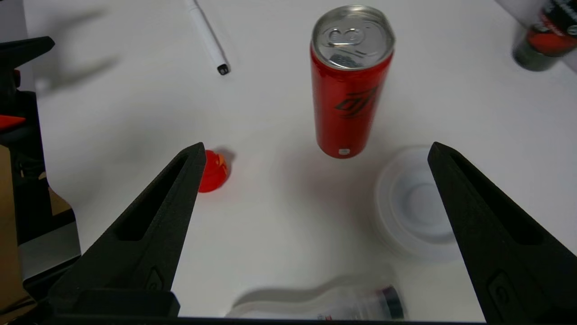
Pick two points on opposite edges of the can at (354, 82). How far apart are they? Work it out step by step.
Physical size: about 5.1 cm
Endpoints: (312, 82), (383, 82)
Size in pixels = 383 - 312 = 71 px
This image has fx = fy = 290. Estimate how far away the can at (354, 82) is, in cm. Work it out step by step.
Depth = focal length * physical size / size in pixels = 290 * 5.1 / 71 = 20.8 cm
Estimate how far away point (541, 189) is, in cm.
29.3
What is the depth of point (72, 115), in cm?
36.7
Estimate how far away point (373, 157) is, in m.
0.318
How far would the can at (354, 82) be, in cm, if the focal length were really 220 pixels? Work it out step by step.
Depth = focal length * physical size / size in pixels = 220 * 5.1 / 71 = 15.8 cm
